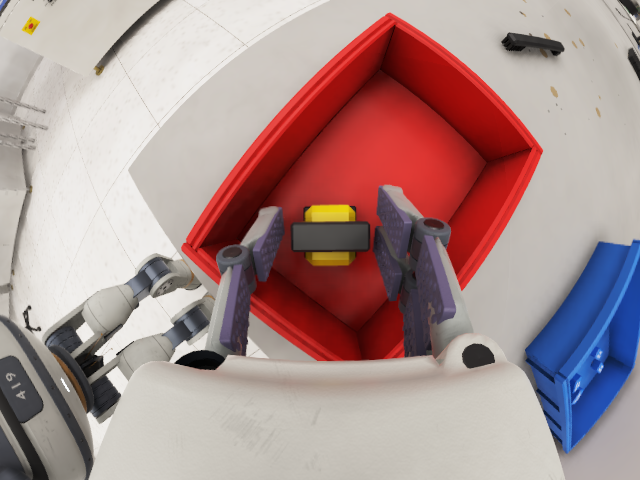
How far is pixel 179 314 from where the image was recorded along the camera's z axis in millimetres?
519

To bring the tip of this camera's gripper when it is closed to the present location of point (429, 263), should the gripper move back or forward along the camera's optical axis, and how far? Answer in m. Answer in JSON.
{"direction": "back", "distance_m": 0.059}

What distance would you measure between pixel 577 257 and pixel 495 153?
19.2cm

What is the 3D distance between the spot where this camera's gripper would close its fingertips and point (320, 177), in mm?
57

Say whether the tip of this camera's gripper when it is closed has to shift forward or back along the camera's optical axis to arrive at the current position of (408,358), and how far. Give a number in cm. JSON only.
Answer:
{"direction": "back", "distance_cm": 8.8}

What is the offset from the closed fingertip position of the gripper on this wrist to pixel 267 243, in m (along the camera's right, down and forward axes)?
(-0.030, 0.005, -0.020)

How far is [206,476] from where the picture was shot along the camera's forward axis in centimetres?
1.9

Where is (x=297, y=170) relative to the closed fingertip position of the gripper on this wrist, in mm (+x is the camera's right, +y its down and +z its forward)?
(-22, -47, 39)

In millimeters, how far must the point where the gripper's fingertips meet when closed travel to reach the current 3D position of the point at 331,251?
10

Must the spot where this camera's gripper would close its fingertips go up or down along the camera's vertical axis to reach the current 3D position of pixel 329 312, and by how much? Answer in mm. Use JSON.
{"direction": "down", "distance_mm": 59}

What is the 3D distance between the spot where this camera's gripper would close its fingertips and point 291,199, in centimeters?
5.5

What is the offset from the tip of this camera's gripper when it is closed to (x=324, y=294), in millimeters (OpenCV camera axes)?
(-2, 44, 47)

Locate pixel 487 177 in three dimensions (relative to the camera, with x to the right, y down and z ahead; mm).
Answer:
(129, -48, 151)

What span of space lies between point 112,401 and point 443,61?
0.73 meters

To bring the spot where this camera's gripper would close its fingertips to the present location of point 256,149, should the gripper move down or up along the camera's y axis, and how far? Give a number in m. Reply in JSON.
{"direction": "up", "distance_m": 0.043}

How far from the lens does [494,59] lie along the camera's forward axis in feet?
0.50

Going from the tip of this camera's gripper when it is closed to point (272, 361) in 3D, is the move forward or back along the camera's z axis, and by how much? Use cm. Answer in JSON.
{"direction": "back", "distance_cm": 8.7}

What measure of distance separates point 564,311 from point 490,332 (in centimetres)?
11.4

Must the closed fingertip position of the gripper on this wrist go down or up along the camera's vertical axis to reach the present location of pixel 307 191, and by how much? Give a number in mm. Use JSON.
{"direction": "up", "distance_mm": 31}

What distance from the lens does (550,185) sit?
16.4 cm
